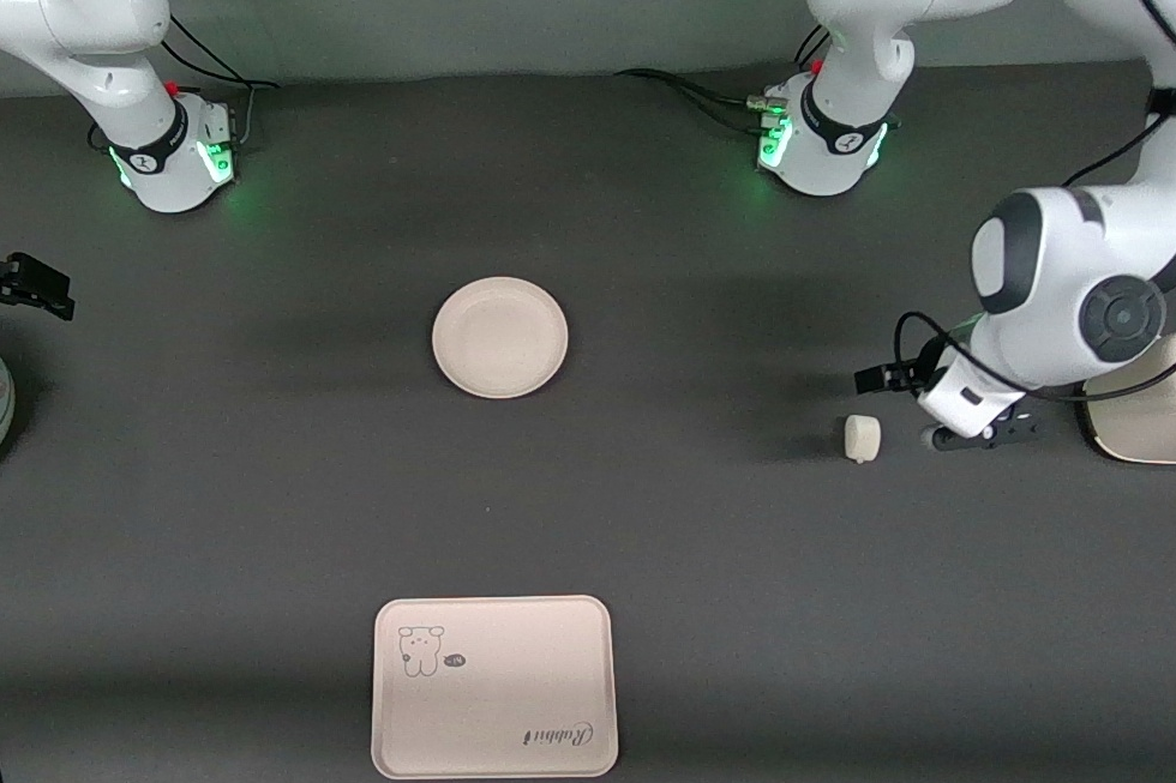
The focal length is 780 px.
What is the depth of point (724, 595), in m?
1.018
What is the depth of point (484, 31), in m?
1.262
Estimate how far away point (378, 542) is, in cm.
106.7
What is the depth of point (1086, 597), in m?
0.994
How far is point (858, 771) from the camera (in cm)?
94.1
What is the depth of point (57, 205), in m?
1.287
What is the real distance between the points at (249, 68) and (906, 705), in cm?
138.5
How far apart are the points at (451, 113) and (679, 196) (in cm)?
40.1
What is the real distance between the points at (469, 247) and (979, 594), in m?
0.847
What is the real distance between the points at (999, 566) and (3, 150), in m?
1.652
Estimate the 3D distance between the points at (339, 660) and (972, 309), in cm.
102.8
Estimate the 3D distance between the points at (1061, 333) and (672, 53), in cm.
87.8
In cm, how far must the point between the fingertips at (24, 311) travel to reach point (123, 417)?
41.1
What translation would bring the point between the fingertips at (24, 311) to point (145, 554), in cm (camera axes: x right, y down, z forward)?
-1.7, 28.5, 31.6
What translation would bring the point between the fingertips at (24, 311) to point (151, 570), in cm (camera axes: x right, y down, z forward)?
-0.6, 30.5, 31.0
